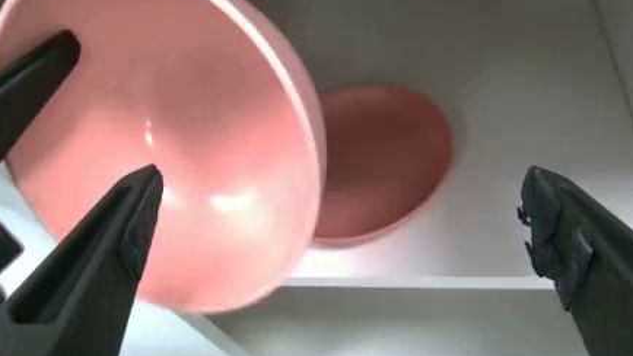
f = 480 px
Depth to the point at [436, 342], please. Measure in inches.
19.4 inches

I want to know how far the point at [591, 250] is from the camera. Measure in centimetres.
9.7 centimetres

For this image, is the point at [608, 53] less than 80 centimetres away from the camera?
Yes

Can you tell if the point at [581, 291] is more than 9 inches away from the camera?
No

